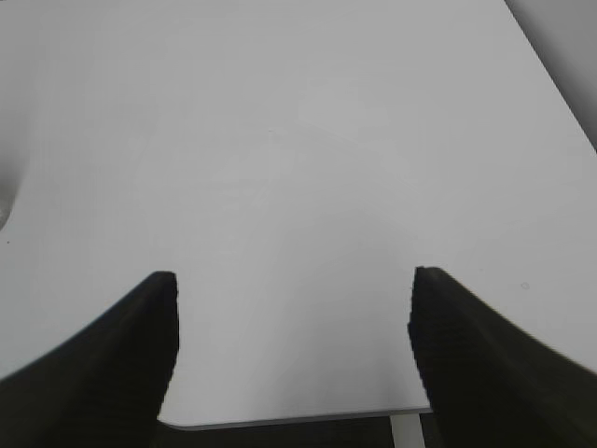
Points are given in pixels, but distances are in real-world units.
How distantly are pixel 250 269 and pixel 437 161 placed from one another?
20.8 centimetres

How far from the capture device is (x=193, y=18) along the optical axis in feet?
1.959

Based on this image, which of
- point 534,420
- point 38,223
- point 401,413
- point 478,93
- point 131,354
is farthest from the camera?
point 478,93

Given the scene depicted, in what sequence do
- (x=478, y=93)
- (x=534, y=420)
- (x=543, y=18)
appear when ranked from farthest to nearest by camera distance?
(x=543, y=18) → (x=478, y=93) → (x=534, y=420)

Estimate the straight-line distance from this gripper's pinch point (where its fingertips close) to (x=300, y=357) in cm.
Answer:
23.0

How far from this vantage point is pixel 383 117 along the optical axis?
481 mm

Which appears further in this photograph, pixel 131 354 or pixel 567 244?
pixel 567 244

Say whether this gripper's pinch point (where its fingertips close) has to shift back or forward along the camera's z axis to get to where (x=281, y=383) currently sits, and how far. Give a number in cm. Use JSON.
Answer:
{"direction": "forward", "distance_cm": 20.4}

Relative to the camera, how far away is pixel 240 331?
1.140 ft

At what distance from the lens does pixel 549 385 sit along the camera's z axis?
0.069 metres

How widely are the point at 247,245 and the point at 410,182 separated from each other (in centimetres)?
16.3

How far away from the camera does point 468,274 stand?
1.218 feet

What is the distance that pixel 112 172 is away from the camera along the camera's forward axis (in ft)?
1.462

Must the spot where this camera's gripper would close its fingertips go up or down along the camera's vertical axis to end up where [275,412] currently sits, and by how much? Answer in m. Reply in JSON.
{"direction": "down", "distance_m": 0.114}

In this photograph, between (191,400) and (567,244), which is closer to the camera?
(191,400)

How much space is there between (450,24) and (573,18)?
5.47 inches

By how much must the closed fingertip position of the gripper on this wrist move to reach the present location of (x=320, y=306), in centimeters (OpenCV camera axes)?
(1.7, 5.2, 23.7)

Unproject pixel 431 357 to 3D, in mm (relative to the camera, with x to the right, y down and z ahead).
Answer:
(30, 35, 107)

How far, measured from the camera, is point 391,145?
45.8 cm

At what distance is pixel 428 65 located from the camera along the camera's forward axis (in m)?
0.528

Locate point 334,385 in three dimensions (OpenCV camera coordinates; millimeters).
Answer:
(24, 125, 322)

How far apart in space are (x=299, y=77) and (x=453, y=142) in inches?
7.32

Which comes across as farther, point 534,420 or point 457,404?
point 457,404

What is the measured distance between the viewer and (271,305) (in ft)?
1.180

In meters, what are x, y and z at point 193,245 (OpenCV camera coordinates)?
(-0.092, 0.033, 0.394)

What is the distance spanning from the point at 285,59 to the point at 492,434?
513 mm

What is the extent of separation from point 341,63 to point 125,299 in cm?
48.2
